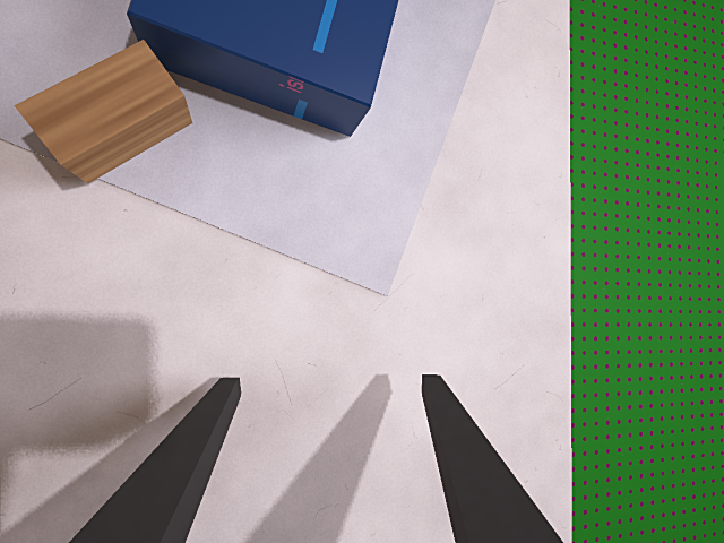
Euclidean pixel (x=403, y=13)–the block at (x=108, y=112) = 0.14 metres
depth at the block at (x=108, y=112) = 0.14 metres
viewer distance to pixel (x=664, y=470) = 1.29 metres
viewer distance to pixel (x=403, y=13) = 0.20 metres
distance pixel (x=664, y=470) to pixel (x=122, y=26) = 1.66 metres
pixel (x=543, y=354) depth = 0.22 metres
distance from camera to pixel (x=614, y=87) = 1.30 metres
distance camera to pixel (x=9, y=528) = 0.15 metres
